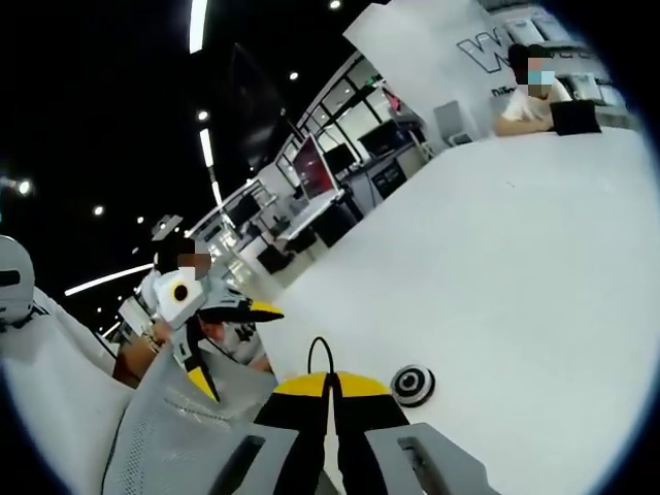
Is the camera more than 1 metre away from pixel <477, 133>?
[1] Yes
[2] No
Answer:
[1]
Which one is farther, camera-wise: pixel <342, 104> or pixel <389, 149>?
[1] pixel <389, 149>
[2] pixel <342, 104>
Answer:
[2]
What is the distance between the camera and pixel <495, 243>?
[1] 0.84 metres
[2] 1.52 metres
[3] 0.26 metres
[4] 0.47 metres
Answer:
[3]
